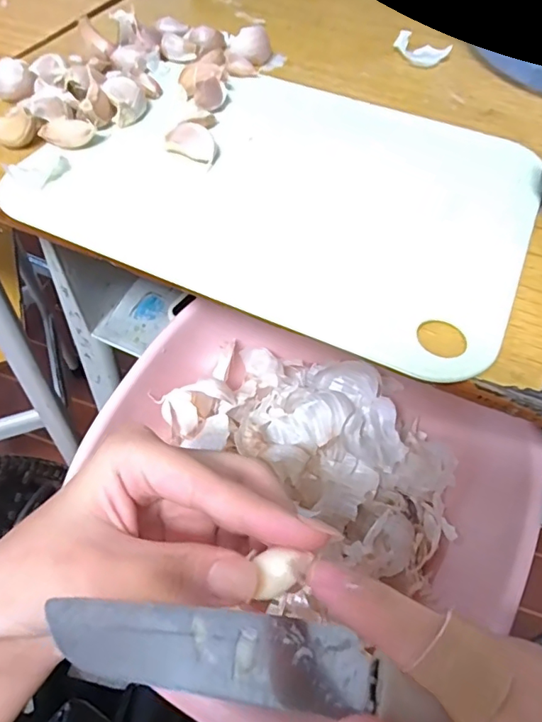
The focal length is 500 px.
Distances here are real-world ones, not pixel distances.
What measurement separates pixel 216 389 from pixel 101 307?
15.9 centimetres

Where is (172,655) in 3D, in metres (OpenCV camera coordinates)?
(-0.023, 0.069, 0.117)

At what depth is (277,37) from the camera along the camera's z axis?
1.225 ft

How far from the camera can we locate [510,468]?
0.257 metres

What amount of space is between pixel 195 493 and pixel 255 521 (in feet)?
0.073

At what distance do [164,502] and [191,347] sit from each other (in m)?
0.125

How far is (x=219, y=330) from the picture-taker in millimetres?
309

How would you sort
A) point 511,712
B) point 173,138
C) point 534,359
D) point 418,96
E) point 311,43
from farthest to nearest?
point 311,43, point 418,96, point 173,138, point 534,359, point 511,712

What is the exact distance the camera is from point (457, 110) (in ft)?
1.044

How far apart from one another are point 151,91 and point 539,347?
0.260m

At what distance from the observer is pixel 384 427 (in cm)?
28.1

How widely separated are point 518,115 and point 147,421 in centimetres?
29.6

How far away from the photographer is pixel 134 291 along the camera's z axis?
41.9 cm

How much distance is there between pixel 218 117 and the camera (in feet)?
0.962

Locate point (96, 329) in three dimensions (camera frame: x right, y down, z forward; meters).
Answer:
(-0.137, -0.025, 0.393)

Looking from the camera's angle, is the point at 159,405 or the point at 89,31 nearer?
the point at 159,405

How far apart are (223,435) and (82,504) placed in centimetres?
11.1

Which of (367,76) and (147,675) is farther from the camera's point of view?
(367,76)

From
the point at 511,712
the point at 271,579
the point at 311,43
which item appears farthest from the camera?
the point at 311,43

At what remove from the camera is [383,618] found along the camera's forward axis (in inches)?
4.95

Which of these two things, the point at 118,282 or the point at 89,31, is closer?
the point at 89,31

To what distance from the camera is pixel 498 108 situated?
320 mm

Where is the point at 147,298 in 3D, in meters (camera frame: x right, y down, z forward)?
(-0.102, -0.051, 0.414)
